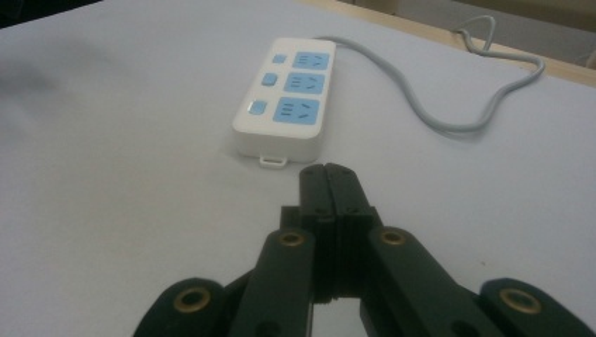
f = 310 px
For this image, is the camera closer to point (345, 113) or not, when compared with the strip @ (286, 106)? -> No.
